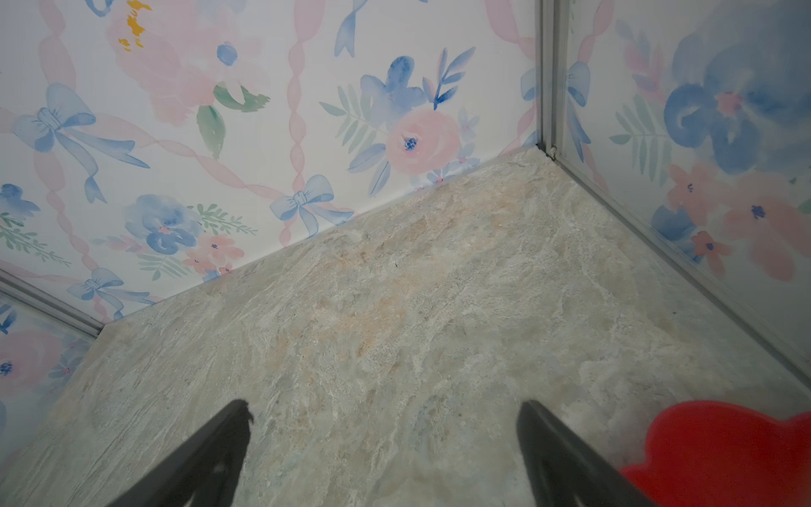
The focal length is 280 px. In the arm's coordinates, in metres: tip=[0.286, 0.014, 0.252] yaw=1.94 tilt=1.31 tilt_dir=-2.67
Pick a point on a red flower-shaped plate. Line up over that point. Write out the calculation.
Red flower-shaped plate: at (725, 447)
Spot straight below the gripper: below the image
Gap right in the image: about 0.181 m
Gap up in the image: about 0.031 m
Image right, in the arm's axes = (cos(yaw), sin(yaw)) = (cos(1.94), sin(1.94)) = (-0.361, 0.933)
Image up, in the arm's axes = (-sin(yaw), cos(yaw)) = (-0.933, -0.361)
Move = gap right * image right + gap up * image up = 0.181 * (-0.361, 0.933) + 0.031 * (-0.933, -0.361) = (-0.094, 0.158) m
Target = tip + move = (0.286, 0.014) + (-0.094, 0.158) = (0.192, 0.172) m
Distance to move = sqrt((-0.094)^2 + 0.158^2) = 0.184 m
Lined up before moving (within 0.02 m)? 0.184 >= 0.02, so no
